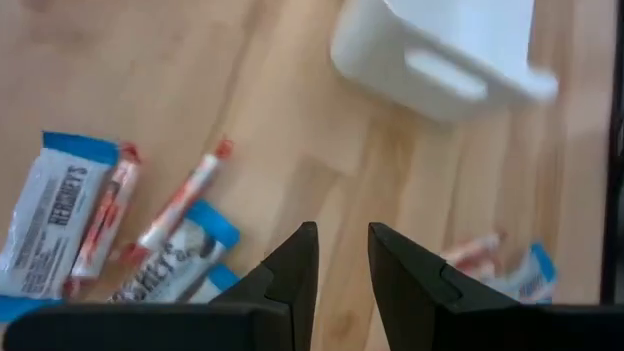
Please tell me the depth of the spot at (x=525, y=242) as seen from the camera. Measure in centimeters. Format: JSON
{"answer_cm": 27.7}
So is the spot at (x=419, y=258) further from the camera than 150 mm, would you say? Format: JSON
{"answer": false}
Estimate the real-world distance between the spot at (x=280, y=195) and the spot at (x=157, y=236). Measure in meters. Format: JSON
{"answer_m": 0.075}
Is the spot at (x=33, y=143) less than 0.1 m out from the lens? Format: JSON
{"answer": false}
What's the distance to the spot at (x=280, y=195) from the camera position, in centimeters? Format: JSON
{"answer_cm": 21.0}
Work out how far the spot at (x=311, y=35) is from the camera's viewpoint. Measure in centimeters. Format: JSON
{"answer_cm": 23.7}
